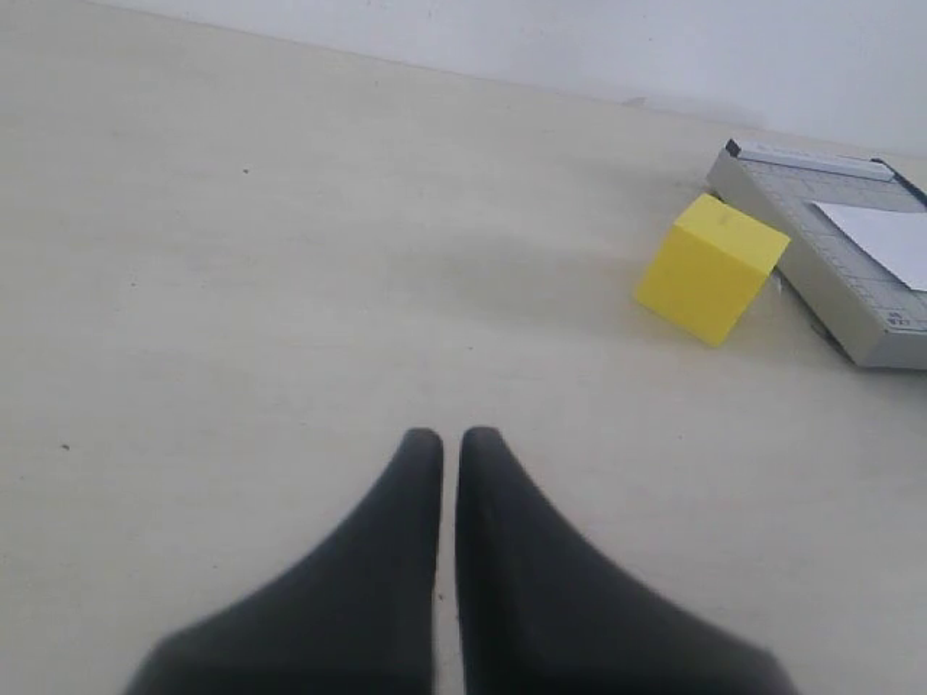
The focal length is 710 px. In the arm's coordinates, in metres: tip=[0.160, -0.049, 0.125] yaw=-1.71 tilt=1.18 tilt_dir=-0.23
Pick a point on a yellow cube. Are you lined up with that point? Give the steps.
Yellow cube: at (710, 270)
Where the gripper would land if it went straight down: below the picture
Offset right in the picture ≈ 0.175 m
Offset up in the picture ≈ 0.256 m
Picture right, in the arm's axes = (cos(yaw), sin(yaw)) = (cos(-1.71), sin(-1.71)) = (-0.139, -0.990)
Picture up, in the arm's axes = (-sin(yaw), cos(yaw)) = (0.990, -0.139)
Move = offset right · picture right + offset up · picture up = 0.175 · (-0.139, -0.990) + 0.256 · (0.990, -0.139) = (0.229, -0.209) m
New position = tip + move = (0.160, -0.049) + (0.229, -0.209) = (0.389, -0.258) m
Length of the move = √(0.229² + (-0.209)²) = 0.310 m
Lined up (within 0.02 m)? 0.310 ≥ 0.02, so no
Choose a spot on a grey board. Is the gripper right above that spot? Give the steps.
Grey board: at (855, 323)
Where the gripper would land if it went straight down: below the picture
Offset right in the picture ≈ 0.291 m
Offset up in the picture ≈ 0.266 m
Picture right, in the arm's axes = (cos(yaw), sin(yaw)) = (cos(-1.71), sin(-1.71)) = (-0.139, -0.990)
Picture up, in the arm's axes = (-sin(yaw), cos(yaw)) = (0.990, -0.139)
Move = offset right · picture right + offset up · picture up = 0.291 · (-0.139, -0.990) + 0.266 · (0.990, -0.139) = (0.223, -0.325) m
New position = tip + move = (0.160, -0.049) + (0.223, -0.325) = (0.383, -0.374) m
Length of the move = √(0.223² + (-0.325)²) = 0.394 m
Lined up (within 0.02 m)? 0.394 ≥ 0.02, so no
